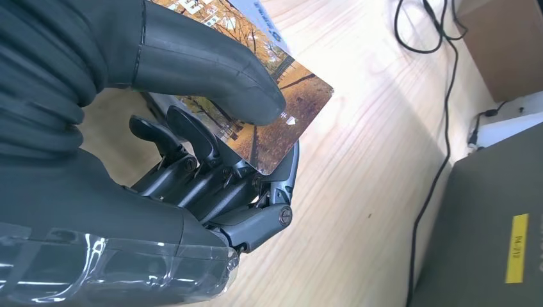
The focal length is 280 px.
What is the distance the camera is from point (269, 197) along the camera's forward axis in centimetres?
13.2
